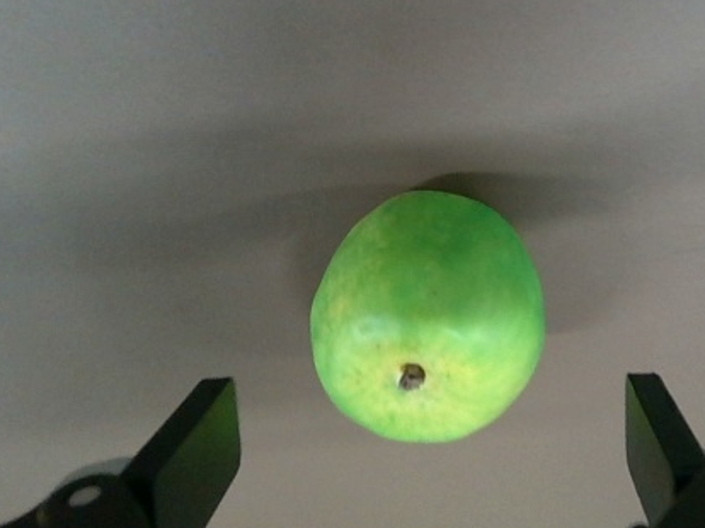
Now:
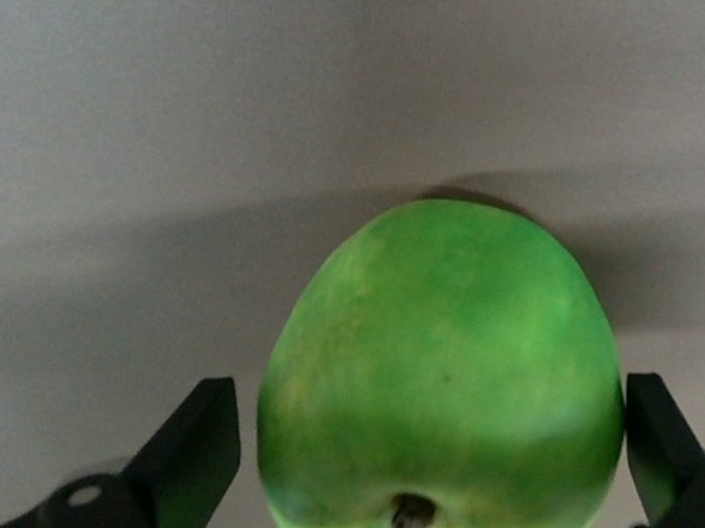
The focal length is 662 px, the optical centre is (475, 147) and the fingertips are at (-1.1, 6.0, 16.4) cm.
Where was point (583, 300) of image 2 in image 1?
[517, 253]
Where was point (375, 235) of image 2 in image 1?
[387, 212]
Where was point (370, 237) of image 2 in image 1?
[384, 213]
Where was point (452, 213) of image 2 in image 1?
[435, 199]
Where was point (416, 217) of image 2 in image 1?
[412, 201]
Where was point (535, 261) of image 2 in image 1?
[487, 229]
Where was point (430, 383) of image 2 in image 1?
[425, 295]
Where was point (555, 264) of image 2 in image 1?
[500, 232]
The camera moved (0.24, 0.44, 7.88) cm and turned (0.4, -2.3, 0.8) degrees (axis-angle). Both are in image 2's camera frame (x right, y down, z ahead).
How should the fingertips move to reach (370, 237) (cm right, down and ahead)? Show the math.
Match in image 1: (384, 213)
Lens distortion: small
Corrected for the turn = (384, 213) rotated by (-0.4, 2.3, -0.8) degrees = (412, 218)
Disparity in x = 412 − 370 = 42 px
Pixels from centre = 412 − 475 = -63 px
Depth = (focal length × move right − pixels from centre × move ahead) / disparity = (662 × 0.24 − (-63) × 7.88) / 42 = (158.88 − (-496.44)) / 42 = 655.32 / 42 = 15.6 cm
Right of the camera = (x − centre x) × depth / focal length = (370 − 475) × 15.6 / 662 = -2.5 cm
Down from the camera = (y − centre y) × depth / focal length = (237 − 147) × 15.6 / 662 = 2.1 cm
From the fingertips = (right, down, depth) − fingertips = (-2.5, 2.1, 15.6) − (-1.1, 6.0, 16.4) = (-1.4, -3.9, -0.8) cm
Between the fingers? no
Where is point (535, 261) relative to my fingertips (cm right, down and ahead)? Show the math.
Match in image 1: (487, 229)
Lens distortion: small
Corrected for the turn = (487, 229) rotated by (-0.4, 2.3, -0.8) degrees = (515, 233)
Disparity in y = 233 − 261 = -28 px
Pixels from centre = 233 − 147 = 86 px
Depth = (focal length × move down − pixels from centre × move ahead) / disparity = (662 × 0.44 − 86 × 7.88) / (-28) = (291.28 − 677.68) / (-28) = -386.4 / (-28) = 13.8 cm
Right of the camera = (x − centre x) × depth / focal length = (535 − 475) × 13.8 / 662 = 1.3 cm
Down from the camera = (y − centre y) × depth / focal length = (261 − 147) × 13.8 / 662 = 2.4 cm
From the fingertips = (right, down, depth) − fingertips = (1.3, 2.4, 13.8) − (-1.1, 6.0, 16.4) = (2.4, -3.6, -2.6) cm
Between the fingers? no
